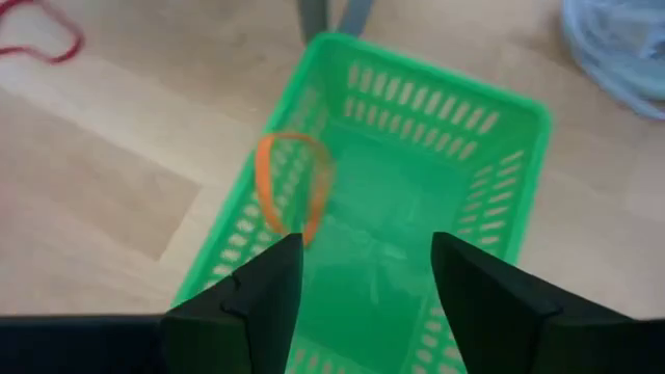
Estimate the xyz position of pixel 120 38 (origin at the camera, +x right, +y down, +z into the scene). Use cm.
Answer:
(-14.8, -10.3, 23.0)

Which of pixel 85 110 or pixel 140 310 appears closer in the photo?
pixel 140 310

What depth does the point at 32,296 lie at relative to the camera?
7.07 inches

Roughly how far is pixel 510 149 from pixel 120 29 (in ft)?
0.86

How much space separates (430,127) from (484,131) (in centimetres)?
2.8

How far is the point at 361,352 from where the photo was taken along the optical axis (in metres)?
0.17

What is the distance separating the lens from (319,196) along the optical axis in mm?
197

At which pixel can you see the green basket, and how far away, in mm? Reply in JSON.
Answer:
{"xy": [417, 197], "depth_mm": 198}

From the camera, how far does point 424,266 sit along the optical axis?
0.19 metres

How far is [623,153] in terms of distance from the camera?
0.21 metres

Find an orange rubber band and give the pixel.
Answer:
(291, 187)

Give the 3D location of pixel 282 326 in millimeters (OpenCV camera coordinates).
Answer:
(-12, 33, 80)

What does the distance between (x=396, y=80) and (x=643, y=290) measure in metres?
0.18

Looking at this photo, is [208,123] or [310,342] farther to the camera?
[208,123]

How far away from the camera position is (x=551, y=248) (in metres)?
0.19

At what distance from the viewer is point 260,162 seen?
5.62 inches

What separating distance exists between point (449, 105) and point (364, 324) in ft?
0.39

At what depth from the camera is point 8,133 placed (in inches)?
8.20

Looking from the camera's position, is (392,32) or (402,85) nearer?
(402,85)
